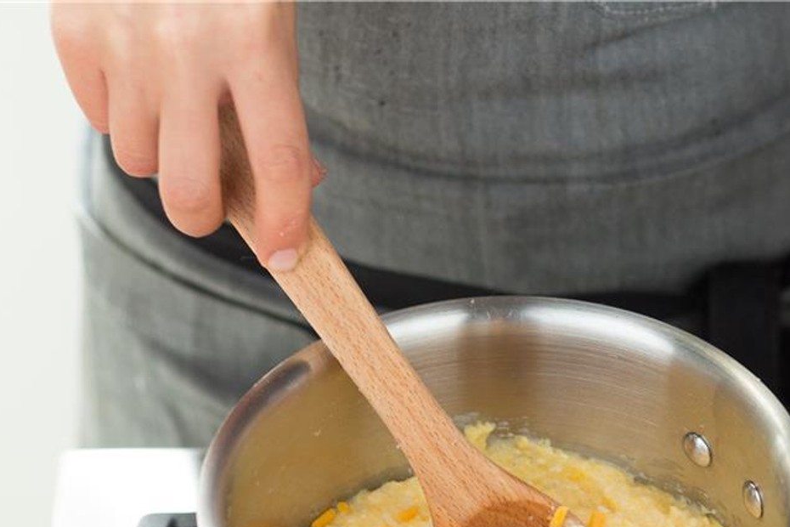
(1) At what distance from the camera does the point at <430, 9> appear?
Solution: ~91.4 cm
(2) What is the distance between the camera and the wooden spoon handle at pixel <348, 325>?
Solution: ~73.2 cm
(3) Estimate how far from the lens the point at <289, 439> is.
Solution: ~76.9 cm
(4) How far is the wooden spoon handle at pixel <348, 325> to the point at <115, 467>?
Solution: ~14.6 cm
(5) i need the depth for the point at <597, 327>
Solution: ~77.3 cm
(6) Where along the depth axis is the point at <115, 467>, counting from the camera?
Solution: ~83.9 cm
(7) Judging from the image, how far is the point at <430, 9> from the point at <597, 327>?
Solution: ~20.1 cm
